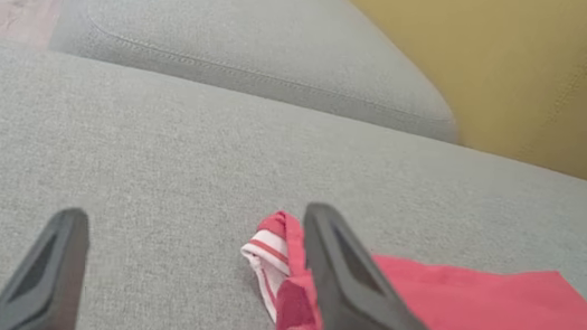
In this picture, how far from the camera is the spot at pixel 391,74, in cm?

Approx. 80.7 centimetres.

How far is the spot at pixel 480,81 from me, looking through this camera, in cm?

Approx. 87.0 centimetres.

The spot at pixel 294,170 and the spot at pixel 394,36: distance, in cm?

Approx. 78.6 centimetres.

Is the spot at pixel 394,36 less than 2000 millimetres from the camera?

Yes.

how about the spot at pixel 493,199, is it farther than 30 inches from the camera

No.

